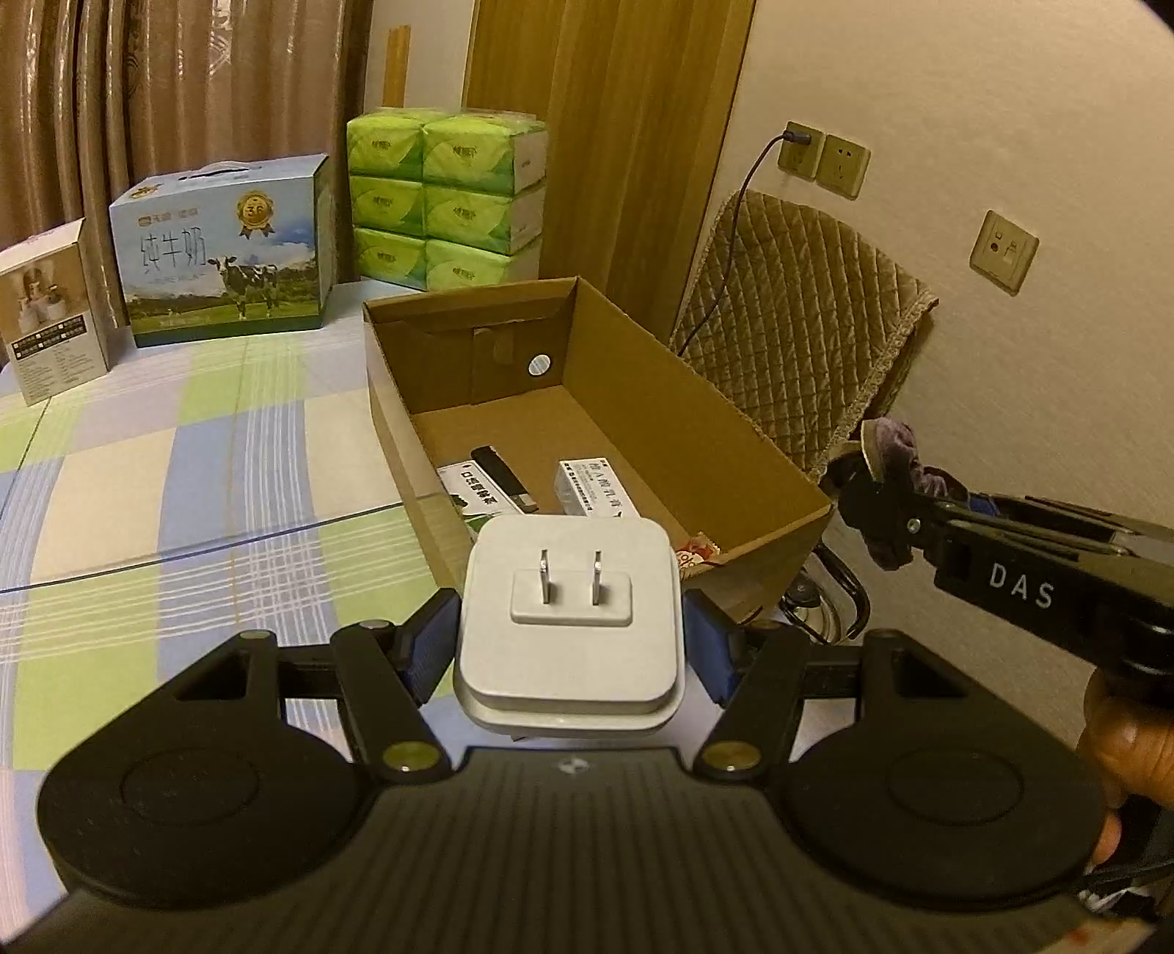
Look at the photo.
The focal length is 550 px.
Let me know the depth of the cardboard box at pixel (x=221, y=246).
~498 mm

How wide is the white power adapter from the gripper's point of view?
~53 mm

From this vantage point, how far off is the white power adapter?
~123 mm

